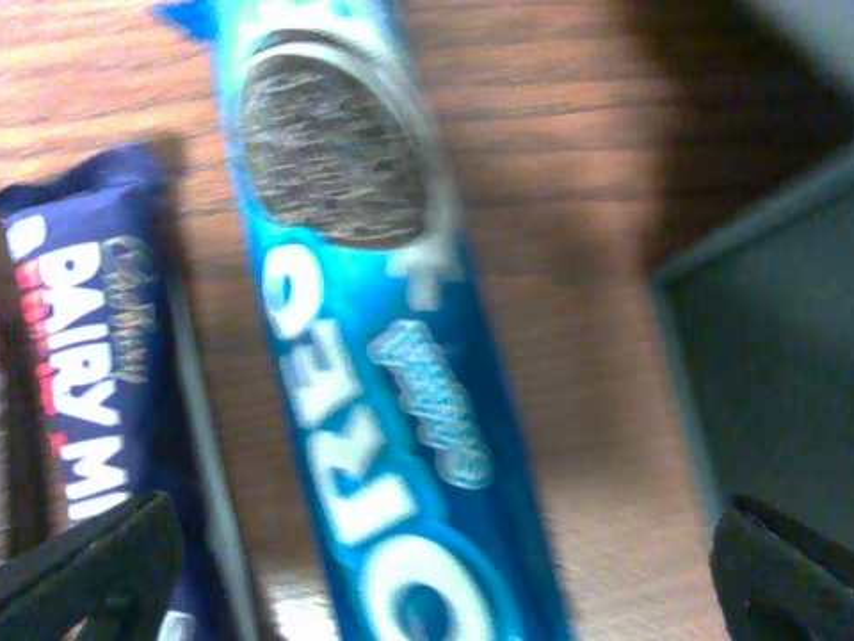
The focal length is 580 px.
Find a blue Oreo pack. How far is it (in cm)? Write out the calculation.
Position in the image: (399, 408)
Opposite edges: (274, 349), (478, 292)
Apparent span = √((478 - 274)² + (349 - 292)²) = 212 px
Real span ≈ 4.1 cm
Depth = focal length · real span / apparent span = 580 · 4.1 / 212 = 11.2 cm
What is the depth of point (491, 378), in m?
0.113
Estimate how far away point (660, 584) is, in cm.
14.1
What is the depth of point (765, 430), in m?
0.116
